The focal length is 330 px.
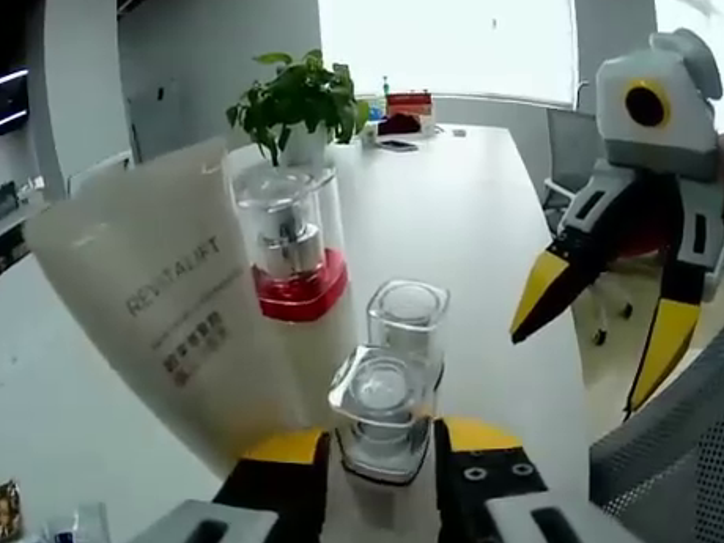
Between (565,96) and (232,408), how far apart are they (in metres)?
2.449

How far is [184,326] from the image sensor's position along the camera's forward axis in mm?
75

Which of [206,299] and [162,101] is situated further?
[162,101]

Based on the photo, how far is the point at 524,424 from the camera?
0.627 ft

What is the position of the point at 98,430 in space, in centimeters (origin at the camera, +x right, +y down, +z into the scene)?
(-22.2, 13.4, 18.8)

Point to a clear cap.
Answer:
(406,323)

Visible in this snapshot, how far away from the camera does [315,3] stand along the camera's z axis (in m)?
1.823

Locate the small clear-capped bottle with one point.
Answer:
[383,406]

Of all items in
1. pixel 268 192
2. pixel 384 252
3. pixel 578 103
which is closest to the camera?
pixel 268 192

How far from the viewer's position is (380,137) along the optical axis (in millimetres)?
1286

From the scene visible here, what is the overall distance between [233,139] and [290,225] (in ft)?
9.558

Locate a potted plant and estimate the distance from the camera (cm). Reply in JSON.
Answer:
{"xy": [298, 96], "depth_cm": 74.2}

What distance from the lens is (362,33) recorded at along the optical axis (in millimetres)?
1910

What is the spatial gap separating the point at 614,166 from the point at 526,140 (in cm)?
216.0

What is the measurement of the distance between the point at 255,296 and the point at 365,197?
528 millimetres

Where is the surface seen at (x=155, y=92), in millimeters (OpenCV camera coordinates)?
(-2089, -1810, 2511)

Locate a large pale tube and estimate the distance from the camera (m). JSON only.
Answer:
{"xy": [175, 320], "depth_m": 0.072}

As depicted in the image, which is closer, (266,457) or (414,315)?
(266,457)

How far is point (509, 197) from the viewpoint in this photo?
1.880 ft

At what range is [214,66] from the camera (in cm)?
225.7

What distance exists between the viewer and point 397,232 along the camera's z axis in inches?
18.20
